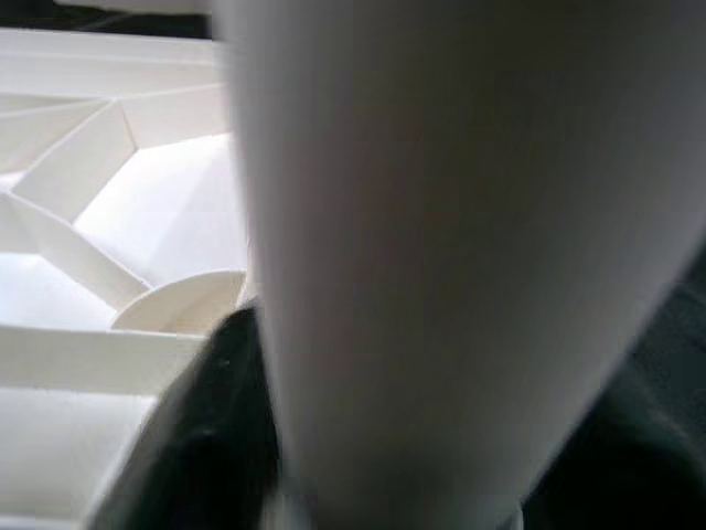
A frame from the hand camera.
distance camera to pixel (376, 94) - 4.2 cm
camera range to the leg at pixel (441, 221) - 4.6 cm
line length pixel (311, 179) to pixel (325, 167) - 0.3 cm
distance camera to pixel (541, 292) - 5.1 cm
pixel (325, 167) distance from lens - 4.8 cm
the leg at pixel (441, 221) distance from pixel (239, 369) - 3.4 cm
